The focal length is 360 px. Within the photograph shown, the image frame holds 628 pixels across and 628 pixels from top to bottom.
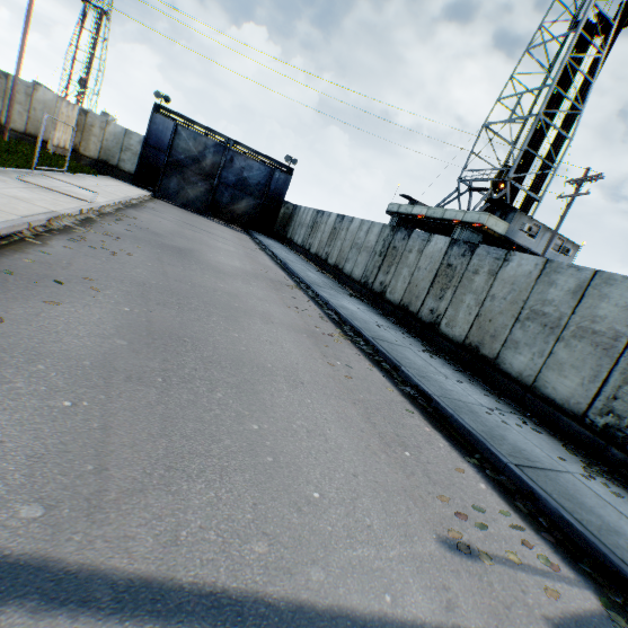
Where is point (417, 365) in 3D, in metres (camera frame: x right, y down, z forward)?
(2.43, 1.21, 8.30)

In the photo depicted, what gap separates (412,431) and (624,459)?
13.6ft

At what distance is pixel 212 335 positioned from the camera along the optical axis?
5902 mm

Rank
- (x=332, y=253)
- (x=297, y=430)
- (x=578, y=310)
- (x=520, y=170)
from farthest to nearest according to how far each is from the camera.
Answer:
1. (x=520, y=170)
2. (x=332, y=253)
3. (x=578, y=310)
4. (x=297, y=430)

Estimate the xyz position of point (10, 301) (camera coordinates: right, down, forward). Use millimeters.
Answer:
(-3651, -149, 4516)

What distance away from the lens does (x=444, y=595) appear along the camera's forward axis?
2686 millimetres

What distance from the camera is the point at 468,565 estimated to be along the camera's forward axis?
308 centimetres

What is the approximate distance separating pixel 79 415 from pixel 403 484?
321 cm

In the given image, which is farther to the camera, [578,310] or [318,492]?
[578,310]

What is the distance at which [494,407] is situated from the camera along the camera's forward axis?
7.40 metres

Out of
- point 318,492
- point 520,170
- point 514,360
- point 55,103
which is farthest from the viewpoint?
point 520,170

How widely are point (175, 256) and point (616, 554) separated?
10752 mm

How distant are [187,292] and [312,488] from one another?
5453 mm

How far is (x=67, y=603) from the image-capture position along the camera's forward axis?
184cm

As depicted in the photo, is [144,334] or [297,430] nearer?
[297,430]

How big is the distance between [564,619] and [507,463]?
7.19ft

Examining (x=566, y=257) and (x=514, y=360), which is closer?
(x=514, y=360)

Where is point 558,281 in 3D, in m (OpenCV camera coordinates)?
(5.64, -0.75, 8.08)

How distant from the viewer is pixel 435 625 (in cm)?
243

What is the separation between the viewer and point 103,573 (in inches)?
79.8

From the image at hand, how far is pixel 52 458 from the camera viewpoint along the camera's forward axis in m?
2.62

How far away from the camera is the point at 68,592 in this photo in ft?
6.18

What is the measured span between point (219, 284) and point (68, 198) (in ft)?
20.6
